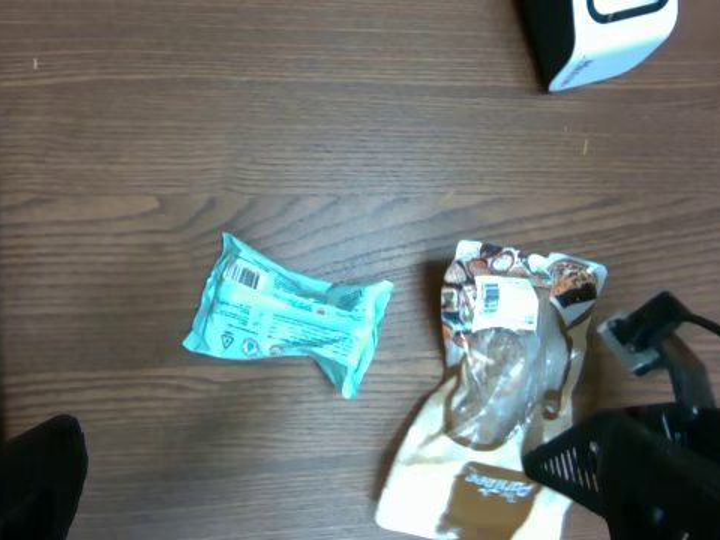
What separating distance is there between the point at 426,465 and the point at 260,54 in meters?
0.337

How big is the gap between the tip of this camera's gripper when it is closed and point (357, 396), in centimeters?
27.5

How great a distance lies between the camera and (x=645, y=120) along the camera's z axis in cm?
43.4

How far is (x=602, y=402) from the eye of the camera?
0.404m

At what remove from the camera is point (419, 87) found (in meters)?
0.393

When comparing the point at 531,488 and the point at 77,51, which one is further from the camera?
the point at 531,488

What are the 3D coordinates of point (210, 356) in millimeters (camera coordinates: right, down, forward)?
(-107, 62, 343)

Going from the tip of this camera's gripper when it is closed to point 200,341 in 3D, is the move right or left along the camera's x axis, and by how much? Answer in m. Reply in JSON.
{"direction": "left", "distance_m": 0.104}

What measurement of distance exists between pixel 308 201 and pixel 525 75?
21.5 centimetres

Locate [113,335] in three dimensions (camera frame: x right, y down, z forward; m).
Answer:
(-0.173, 0.046, 0.331)

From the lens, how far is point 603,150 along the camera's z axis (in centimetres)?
42.3

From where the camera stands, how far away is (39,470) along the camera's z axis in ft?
0.253

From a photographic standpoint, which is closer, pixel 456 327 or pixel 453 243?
pixel 456 327

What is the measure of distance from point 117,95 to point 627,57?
393mm

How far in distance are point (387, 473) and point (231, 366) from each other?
0.141 m

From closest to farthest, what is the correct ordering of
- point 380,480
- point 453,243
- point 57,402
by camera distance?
point 57,402 → point 380,480 → point 453,243

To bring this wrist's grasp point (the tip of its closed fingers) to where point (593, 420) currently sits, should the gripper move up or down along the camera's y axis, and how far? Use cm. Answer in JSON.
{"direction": "down", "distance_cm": 6.0}

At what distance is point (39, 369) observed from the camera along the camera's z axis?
1.049 feet

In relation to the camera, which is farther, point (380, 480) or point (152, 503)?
point (380, 480)

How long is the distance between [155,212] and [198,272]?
0.175 feet

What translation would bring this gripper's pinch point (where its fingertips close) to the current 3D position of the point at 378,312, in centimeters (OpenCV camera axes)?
(1.8, -0.5, 24.0)

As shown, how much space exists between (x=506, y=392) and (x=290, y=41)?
31.6 centimetres

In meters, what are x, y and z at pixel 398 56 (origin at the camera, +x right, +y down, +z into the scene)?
(0.030, -0.171, 0.391)

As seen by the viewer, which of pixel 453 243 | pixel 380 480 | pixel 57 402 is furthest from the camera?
pixel 453 243

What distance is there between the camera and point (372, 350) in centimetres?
33.5

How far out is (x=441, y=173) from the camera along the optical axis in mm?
391

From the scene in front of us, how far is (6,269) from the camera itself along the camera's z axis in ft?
1.050
